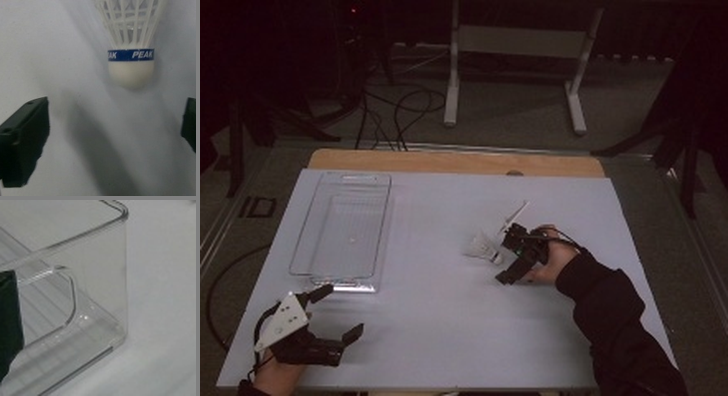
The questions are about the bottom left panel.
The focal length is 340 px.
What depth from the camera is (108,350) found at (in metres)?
0.186

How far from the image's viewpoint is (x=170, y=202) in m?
0.329

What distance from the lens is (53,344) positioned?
0.154 m

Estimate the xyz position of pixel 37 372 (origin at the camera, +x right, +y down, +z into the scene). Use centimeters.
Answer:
(-2.6, 3.3, 16.0)

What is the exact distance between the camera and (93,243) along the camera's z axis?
13.5 centimetres

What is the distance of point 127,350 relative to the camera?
0.615ft

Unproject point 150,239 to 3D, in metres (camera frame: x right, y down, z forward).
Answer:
(0.044, -0.049, 0.275)

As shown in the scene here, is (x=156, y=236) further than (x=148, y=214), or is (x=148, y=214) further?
(x=148, y=214)

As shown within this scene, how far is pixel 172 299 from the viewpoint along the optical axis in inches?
8.50

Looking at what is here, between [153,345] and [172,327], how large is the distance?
18 mm

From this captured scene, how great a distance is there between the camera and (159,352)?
7.24 inches

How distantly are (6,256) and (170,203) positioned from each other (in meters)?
0.163

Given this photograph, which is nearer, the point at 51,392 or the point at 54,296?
the point at 54,296

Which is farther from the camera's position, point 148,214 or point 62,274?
point 148,214

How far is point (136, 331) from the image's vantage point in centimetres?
19.7

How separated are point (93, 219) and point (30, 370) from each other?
0.076 metres

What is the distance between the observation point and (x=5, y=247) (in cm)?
28.0

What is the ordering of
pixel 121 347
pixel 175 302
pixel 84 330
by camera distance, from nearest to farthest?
pixel 84 330 → pixel 121 347 → pixel 175 302

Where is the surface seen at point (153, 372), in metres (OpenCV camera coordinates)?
(0.029, 0.038, 0.174)

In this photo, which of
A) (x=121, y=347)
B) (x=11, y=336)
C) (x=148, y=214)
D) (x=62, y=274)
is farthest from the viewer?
(x=148, y=214)

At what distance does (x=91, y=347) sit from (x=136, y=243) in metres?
0.122

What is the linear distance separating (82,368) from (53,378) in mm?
17
